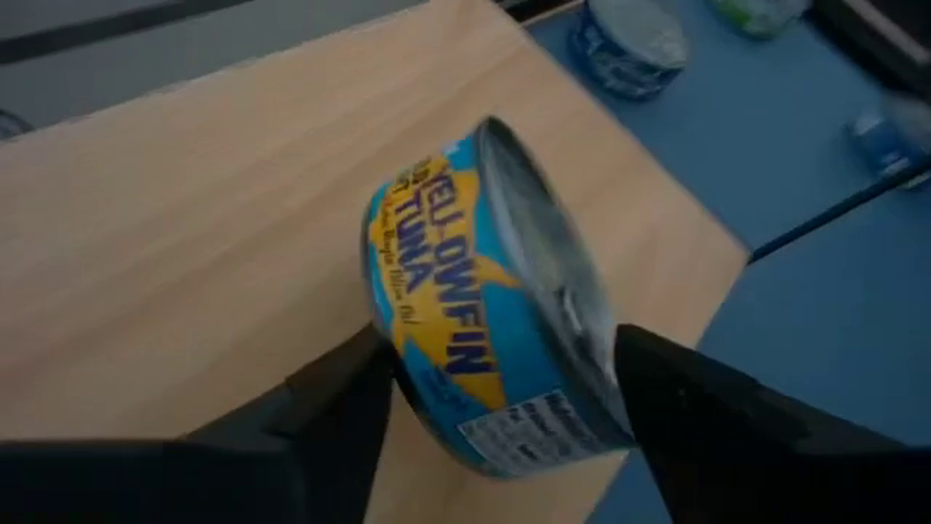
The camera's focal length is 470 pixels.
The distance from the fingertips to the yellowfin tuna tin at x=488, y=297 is 1.3in.
